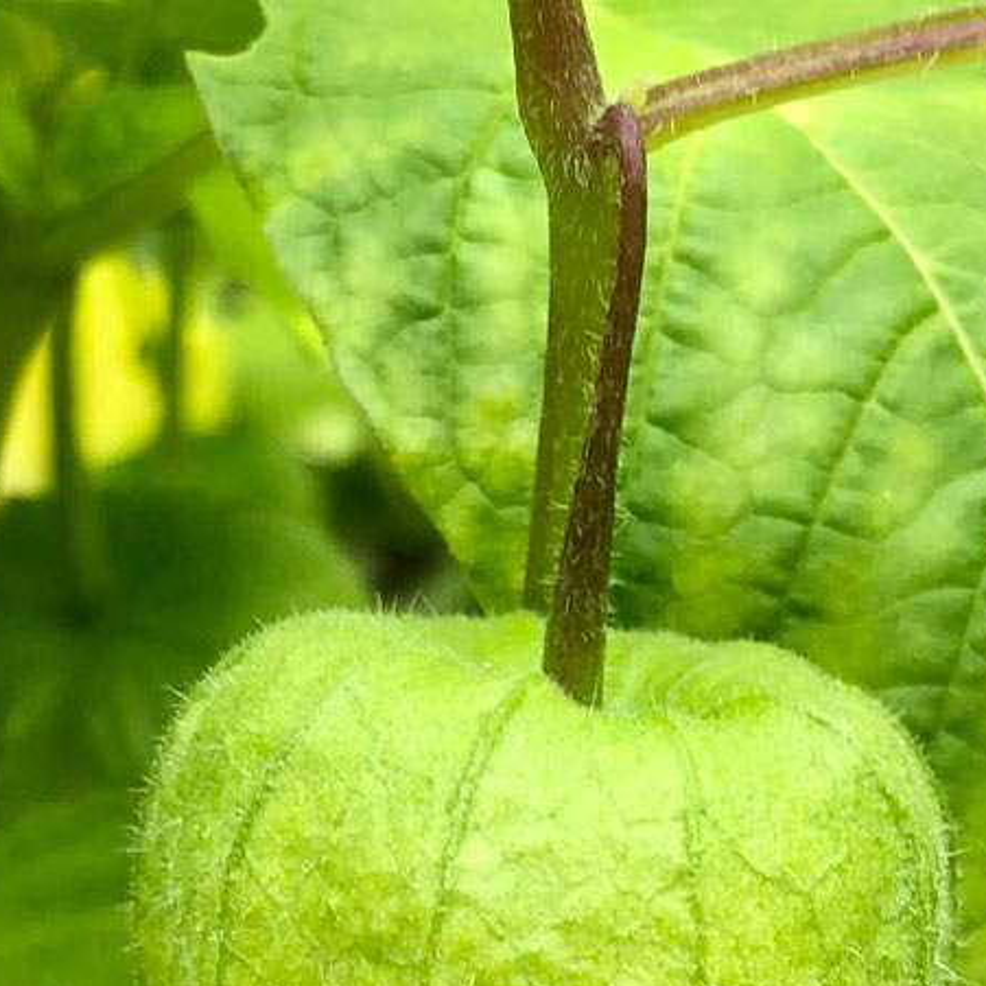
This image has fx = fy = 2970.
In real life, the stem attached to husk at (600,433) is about 0.9 inches long.
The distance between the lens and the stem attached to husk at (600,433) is 4.7 inches.
